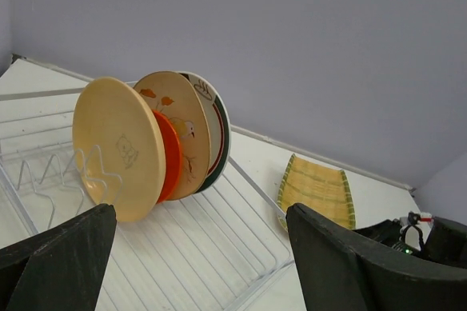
Give me the fingertip distance to the tan plate seen at (113, 120).
1) 54.2 centimetres
2) 29.9 centimetres
Answer:
2
By how much, and which way, is the orange-red plate seen at (171, 140) off to the side of the gripper?
1) right 5.3 centimetres
2) left 5.3 centimetres
Answer:
2
Distance from the jaw tips to the orange-red plate seen at (171, 140) along the approach axis?
1) 11.8 centimetres
2) 23.8 centimetres
Answer:
2
